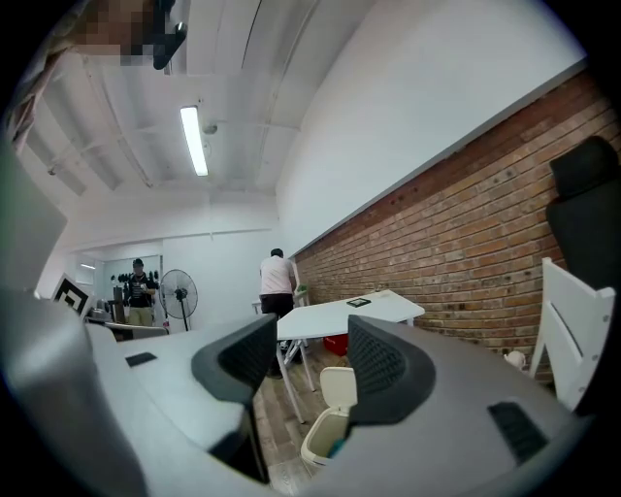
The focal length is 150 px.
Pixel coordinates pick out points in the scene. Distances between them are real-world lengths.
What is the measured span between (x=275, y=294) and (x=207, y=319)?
71.11 inches

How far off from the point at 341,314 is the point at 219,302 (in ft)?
8.189

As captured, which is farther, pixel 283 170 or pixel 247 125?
pixel 283 170

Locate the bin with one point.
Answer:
(325, 434)

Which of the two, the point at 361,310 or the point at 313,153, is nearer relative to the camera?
the point at 361,310

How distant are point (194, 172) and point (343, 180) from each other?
2.975 meters

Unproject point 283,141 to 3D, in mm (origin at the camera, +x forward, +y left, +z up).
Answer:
(2064, 461, 1700)

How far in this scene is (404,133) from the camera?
0.644 metres

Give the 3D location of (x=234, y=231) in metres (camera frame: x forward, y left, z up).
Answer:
(2.767, 1.596, 0.270)

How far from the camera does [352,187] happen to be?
3.668 ft

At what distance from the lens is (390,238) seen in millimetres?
1012

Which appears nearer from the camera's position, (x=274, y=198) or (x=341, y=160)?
(x=341, y=160)

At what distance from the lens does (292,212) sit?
244.5 centimetres

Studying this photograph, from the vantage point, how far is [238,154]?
2.162 metres

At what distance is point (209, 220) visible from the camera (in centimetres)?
258.3

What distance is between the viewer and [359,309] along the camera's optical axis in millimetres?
779

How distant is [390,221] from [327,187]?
0.740 metres

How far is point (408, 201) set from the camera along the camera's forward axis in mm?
852
